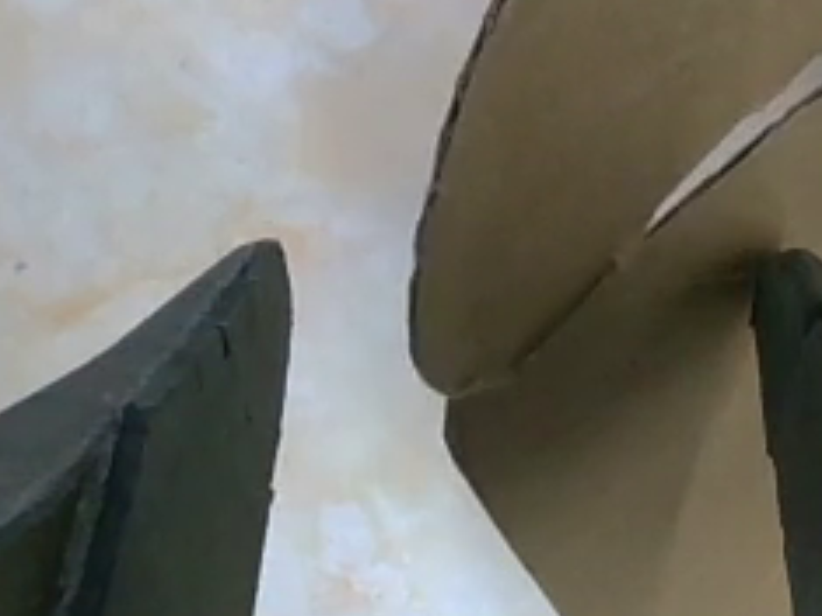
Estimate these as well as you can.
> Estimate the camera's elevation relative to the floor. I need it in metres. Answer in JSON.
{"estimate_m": 0.345}
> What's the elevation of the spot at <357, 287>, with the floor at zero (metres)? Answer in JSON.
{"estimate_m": 0.000}
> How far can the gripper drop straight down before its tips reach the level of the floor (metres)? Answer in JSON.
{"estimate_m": 0.195}
